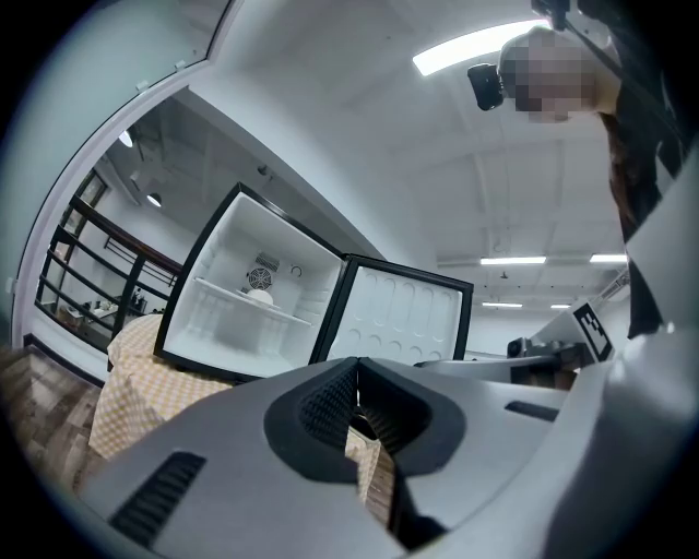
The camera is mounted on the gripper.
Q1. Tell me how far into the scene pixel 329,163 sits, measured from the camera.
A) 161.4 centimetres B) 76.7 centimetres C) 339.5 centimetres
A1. A

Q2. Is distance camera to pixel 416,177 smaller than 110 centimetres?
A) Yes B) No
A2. B

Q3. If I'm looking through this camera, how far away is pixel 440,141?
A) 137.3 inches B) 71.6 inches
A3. B

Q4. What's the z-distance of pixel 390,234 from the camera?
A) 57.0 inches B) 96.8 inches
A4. B

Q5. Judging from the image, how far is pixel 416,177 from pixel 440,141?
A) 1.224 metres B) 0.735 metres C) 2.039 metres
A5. B

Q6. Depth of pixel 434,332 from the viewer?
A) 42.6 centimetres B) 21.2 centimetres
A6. A

